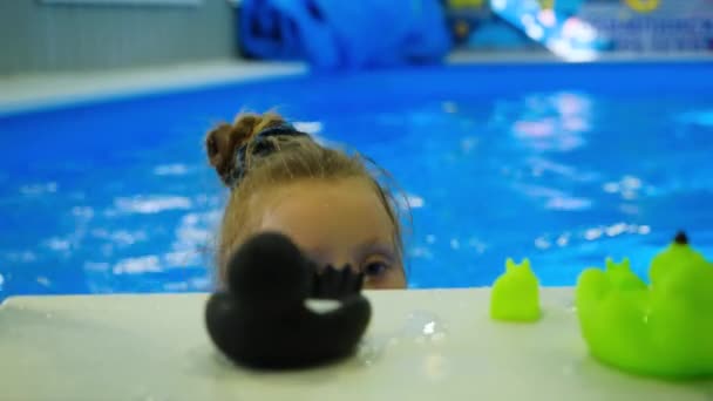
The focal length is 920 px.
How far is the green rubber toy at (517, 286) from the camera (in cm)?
67.1
